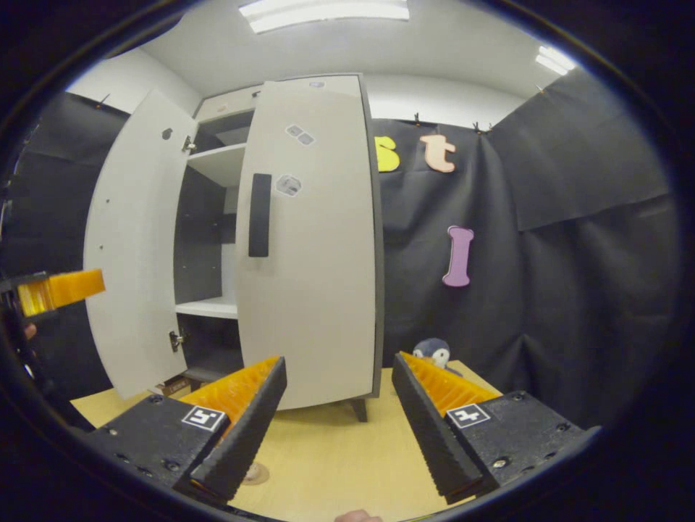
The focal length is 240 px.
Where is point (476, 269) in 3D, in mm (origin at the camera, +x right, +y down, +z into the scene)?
(581, 38, 923)

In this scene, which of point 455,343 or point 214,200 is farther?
point 455,343

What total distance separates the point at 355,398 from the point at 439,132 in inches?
51.38

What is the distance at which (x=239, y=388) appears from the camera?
0.305 feet

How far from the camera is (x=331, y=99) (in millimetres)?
432

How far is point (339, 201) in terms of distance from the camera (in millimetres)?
424

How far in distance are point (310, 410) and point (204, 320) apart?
0.44 meters

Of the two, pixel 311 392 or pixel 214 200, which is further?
pixel 214 200

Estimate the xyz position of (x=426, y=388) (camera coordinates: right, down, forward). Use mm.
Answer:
(44, 77, 101)

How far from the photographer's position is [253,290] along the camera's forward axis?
1.178 feet

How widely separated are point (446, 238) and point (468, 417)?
0.97 meters

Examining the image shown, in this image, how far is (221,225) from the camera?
0.72 meters

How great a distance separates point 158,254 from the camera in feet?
1.35

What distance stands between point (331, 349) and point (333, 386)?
0.10 m

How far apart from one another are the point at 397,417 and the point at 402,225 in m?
0.80

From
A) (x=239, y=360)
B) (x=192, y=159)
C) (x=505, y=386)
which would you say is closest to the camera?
(x=192, y=159)

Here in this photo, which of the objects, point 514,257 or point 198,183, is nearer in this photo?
point 198,183

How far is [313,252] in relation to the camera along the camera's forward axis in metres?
0.40

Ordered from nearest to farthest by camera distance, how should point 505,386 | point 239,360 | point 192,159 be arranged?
point 192,159, point 239,360, point 505,386

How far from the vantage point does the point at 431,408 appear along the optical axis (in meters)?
0.08

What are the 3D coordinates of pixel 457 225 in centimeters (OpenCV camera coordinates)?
(48.7, -18.1, 93.4)

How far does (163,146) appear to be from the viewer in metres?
0.36

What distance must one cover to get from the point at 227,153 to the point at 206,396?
24.18 inches
